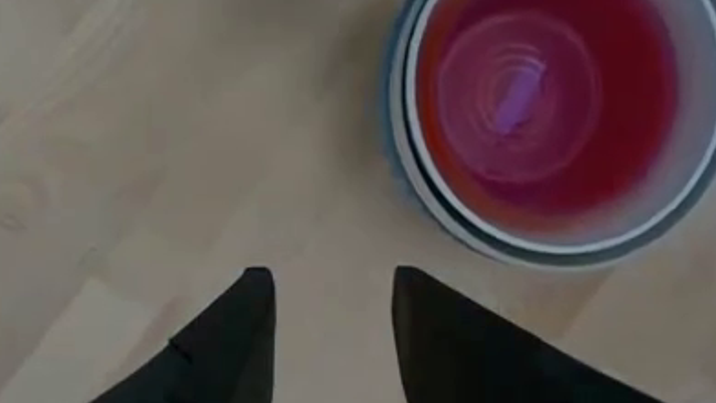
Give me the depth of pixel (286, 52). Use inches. 13.0 in
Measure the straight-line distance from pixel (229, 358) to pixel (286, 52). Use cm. 28.1 cm
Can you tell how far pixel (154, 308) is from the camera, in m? 0.321 m
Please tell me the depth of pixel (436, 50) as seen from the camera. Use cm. 31.5 cm
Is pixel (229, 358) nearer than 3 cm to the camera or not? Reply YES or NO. NO
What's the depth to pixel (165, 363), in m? 0.067 m
